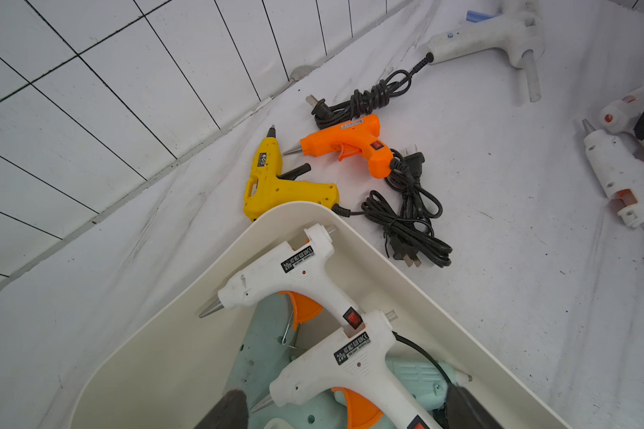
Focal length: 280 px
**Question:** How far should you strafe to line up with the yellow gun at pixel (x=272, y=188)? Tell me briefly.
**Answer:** 72mm to the left or so.

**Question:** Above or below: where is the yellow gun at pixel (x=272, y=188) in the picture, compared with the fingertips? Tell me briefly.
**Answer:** In the picture, the yellow gun at pixel (x=272, y=188) is above the fingertips.

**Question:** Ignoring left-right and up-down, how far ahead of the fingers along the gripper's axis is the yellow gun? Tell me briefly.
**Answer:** 240mm from the fingertips.

